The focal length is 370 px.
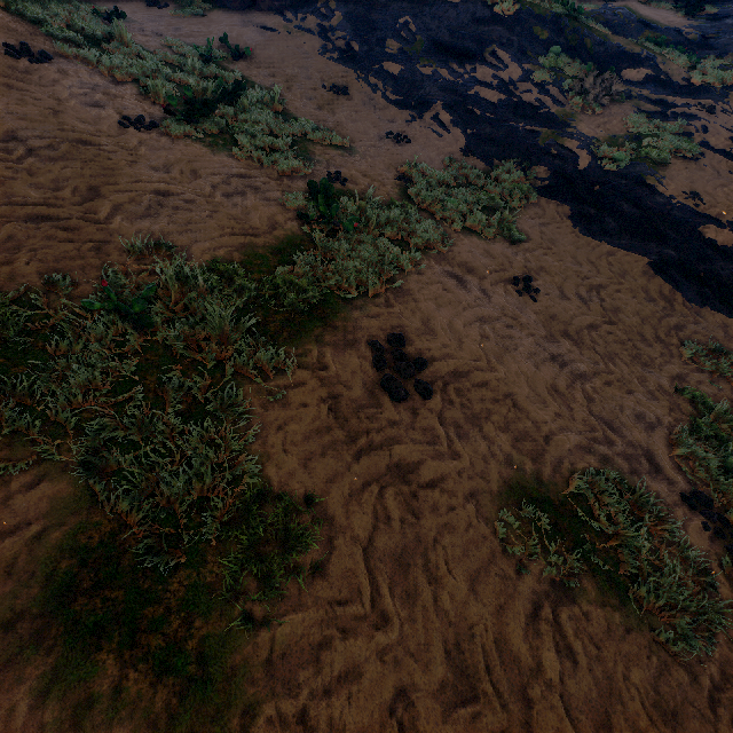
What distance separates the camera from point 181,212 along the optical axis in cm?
438

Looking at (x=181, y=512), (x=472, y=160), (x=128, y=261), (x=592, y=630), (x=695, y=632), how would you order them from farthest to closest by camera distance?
(x=472, y=160) > (x=128, y=261) > (x=695, y=632) > (x=592, y=630) > (x=181, y=512)

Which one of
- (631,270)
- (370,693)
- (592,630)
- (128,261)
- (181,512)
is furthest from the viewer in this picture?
(631,270)

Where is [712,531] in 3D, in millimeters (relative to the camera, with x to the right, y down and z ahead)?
(3242, 1549, 3430)

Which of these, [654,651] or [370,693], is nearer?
[370,693]

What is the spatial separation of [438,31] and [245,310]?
509 inches

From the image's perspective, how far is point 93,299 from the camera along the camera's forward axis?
2975 mm

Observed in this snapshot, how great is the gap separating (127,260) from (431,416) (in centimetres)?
320

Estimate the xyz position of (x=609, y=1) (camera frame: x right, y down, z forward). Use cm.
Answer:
(945, -1416, 1423)

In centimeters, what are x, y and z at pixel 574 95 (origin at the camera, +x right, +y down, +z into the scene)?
(563, -734, 993)

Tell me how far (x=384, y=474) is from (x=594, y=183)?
8.70 metres

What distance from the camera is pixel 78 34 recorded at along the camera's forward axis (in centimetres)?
696

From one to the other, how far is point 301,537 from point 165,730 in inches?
37.9

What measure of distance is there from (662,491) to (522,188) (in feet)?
22.9

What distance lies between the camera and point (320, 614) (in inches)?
81.1

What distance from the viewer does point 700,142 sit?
8.80 m

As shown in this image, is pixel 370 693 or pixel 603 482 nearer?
pixel 370 693

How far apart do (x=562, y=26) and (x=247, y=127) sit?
1101 cm

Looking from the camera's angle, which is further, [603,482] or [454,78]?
[454,78]

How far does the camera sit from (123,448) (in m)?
2.34

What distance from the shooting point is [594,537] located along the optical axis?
2.99m

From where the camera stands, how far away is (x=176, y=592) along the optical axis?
1943 mm

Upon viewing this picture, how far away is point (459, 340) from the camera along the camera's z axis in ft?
14.2
